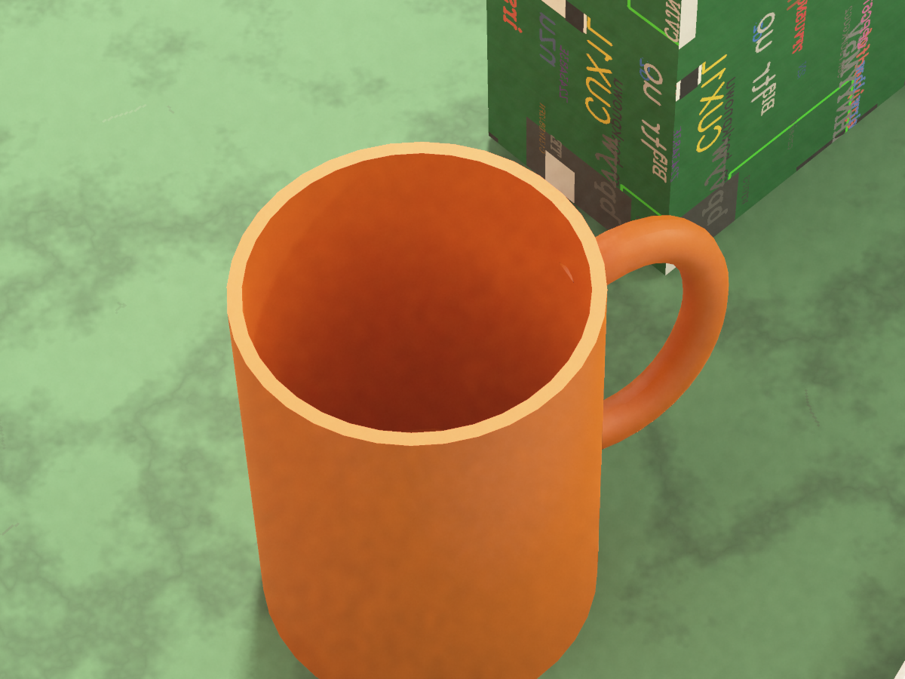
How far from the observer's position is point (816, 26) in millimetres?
721

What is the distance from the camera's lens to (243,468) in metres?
0.715

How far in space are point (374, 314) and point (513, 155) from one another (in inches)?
4.13

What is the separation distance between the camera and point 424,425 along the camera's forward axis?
0.714 m

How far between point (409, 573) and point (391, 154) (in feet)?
0.281

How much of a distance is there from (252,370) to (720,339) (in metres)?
0.166

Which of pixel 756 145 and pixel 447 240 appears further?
pixel 756 145

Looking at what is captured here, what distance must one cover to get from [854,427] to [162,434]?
160 mm

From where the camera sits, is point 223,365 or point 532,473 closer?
point 532,473

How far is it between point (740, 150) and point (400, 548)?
0.160 m

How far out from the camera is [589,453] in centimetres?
63.4

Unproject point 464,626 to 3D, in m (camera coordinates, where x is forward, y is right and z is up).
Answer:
(0.648, 0.002, -0.060)

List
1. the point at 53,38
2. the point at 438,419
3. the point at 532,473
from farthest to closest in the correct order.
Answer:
the point at 53,38
the point at 438,419
the point at 532,473

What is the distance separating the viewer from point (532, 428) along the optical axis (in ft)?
1.972

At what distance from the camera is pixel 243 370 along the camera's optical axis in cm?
60.9

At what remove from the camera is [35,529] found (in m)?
0.706

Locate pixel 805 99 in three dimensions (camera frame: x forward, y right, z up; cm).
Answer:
(74.1, 8.4, 5.7)

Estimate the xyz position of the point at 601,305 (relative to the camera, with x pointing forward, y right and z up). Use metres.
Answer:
(0.611, 0.029, 0.007)

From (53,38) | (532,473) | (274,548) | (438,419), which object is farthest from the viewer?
(53,38)

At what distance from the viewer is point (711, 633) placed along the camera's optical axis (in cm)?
68.6

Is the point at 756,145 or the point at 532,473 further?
the point at 756,145

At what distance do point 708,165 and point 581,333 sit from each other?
97mm

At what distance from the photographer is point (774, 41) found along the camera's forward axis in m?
0.711
